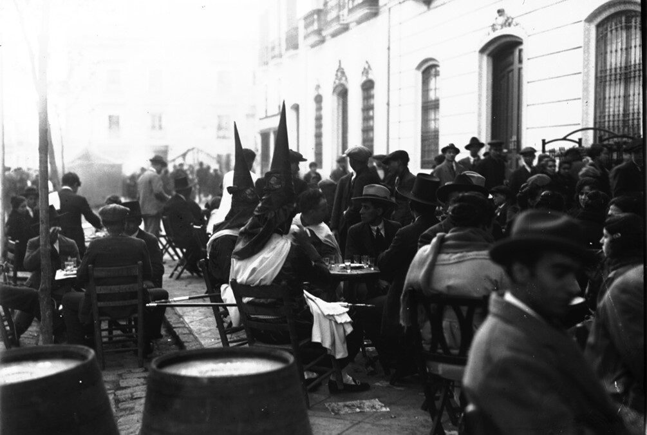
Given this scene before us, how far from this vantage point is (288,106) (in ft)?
49.2

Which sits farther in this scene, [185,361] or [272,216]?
[272,216]

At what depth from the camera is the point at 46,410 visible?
9.68 feet

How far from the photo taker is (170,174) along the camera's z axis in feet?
45.4

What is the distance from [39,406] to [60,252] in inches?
175

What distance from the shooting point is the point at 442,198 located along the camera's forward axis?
15.5 ft

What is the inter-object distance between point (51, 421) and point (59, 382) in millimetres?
151

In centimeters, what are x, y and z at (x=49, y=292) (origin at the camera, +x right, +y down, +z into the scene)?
(-168, 46, 484)

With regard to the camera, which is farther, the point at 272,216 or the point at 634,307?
the point at 272,216

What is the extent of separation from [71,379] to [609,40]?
4.55 m

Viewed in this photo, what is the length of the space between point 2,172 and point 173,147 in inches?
204

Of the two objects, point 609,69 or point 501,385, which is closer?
point 501,385

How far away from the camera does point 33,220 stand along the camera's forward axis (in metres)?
7.30

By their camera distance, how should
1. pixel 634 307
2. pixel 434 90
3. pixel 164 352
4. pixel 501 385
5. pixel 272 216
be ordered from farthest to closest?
pixel 434 90
pixel 164 352
pixel 272 216
pixel 634 307
pixel 501 385

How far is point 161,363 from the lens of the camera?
3006mm

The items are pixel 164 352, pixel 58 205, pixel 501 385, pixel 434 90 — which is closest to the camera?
pixel 501 385

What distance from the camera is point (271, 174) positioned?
520 centimetres

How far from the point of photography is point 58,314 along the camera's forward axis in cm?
657

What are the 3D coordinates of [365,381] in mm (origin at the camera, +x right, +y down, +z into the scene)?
(298, 1164, 5625)

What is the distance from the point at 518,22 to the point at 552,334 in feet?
8.73

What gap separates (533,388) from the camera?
253cm

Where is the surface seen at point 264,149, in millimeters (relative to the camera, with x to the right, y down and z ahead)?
(-914, -1055, 12328)

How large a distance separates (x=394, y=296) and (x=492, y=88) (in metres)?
3.23
